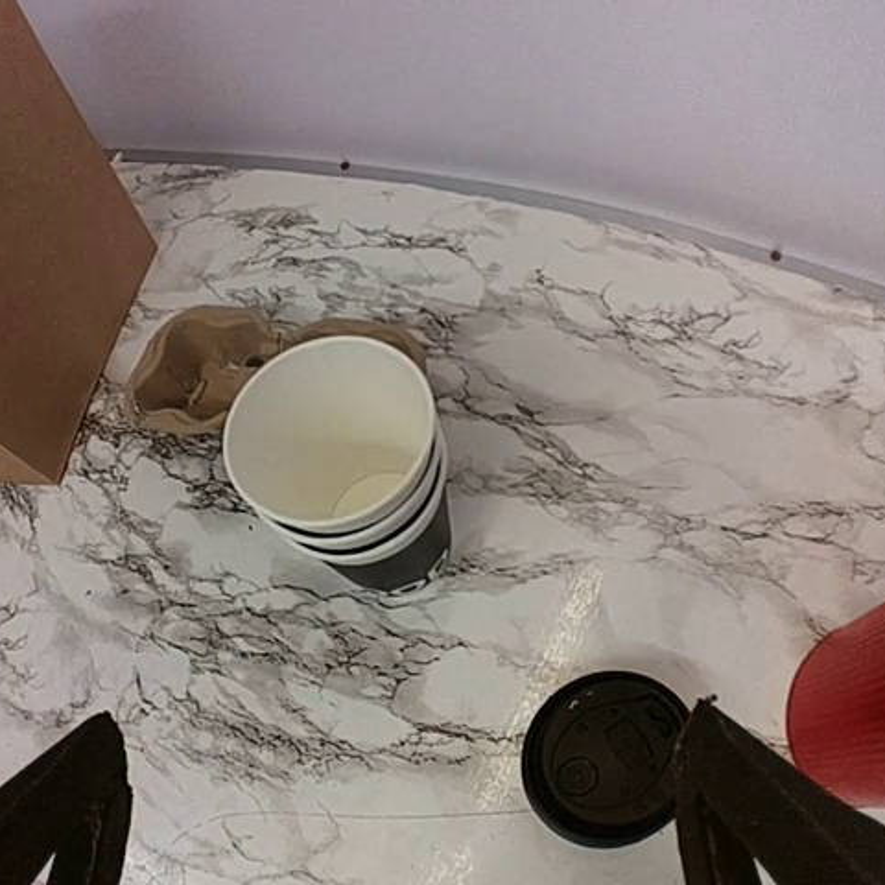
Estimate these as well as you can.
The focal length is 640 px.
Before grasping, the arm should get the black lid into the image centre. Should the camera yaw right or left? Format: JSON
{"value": "right"}
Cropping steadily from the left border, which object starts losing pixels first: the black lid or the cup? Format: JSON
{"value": "the cup"}
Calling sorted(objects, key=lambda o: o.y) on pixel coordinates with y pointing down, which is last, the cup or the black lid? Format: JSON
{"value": "the black lid"}
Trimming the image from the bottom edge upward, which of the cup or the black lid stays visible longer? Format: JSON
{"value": "the cup"}
